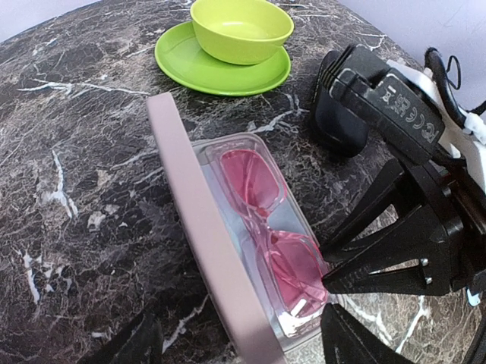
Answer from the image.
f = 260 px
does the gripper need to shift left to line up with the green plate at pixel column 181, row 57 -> yes
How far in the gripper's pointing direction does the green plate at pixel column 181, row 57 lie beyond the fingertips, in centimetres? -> 23.1
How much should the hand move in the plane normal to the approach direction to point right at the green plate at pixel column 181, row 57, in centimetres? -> 6.5 to the left; 10.8 up
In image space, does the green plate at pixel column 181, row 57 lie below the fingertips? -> no
